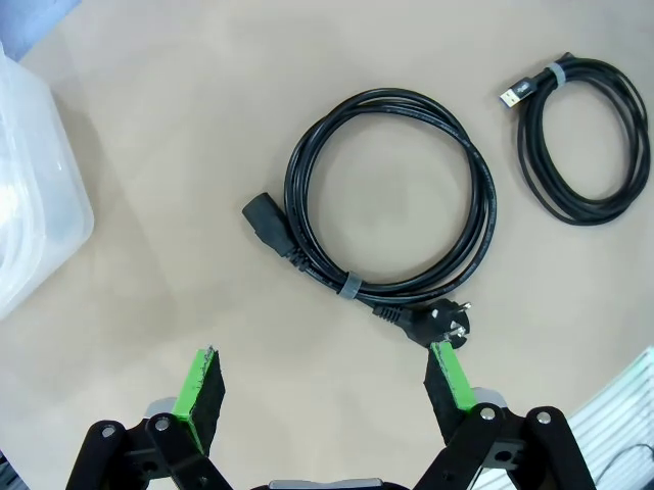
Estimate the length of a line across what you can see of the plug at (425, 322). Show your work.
Physical size ≈ 6.0 cm
Endpoints: (387, 321), (469, 324)
Size in pixels = √((469 − 387)² + (324 − 321)²) = 82 px
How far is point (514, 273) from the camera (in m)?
0.271
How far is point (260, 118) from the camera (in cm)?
25.9
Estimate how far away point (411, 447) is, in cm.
28.8
